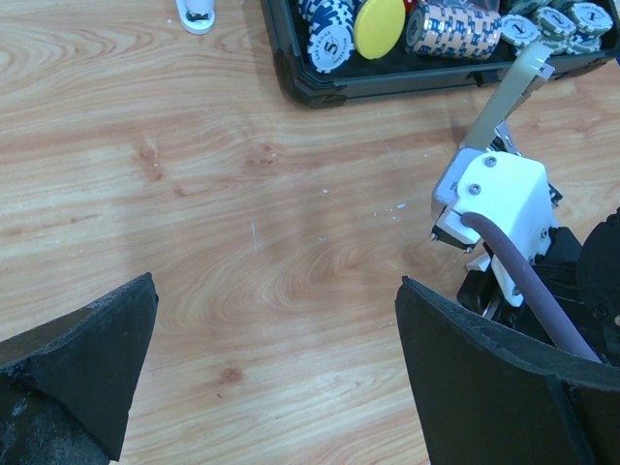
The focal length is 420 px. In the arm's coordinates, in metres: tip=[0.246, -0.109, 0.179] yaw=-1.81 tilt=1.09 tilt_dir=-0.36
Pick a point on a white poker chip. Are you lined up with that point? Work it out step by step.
White poker chip: pixel (518, 29)
Where the gripper would land if lowered vertically: (224, 299)
Error right in the picture ≈ 0.253 m
Error up in the picture ≈ 0.244 m
Picture right, in the arm's axes = (cos(yaw), sin(yaw)) = (cos(-1.81), sin(-1.81)) = (-0.237, -0.972)
Picture up, in the arm's axes = (-sin(yaw), cos(yaw)) = (0.972, -0.237)
Move = error right × picture right + error up × picture up = 0.253 × (-0.237, -0.972) + 0.244 × (0.972, -0.237) = (0.177, -0.304) m
Target = tip + move = (0.246, -0.109) + (0.177, -0.304) = (0.423, -0.413) m
Distance to move = √(0.177² + (-0.304)²) = 0.352 m
Lined up (within 0.02 m)? 0.352 ≥ 0.02, so no
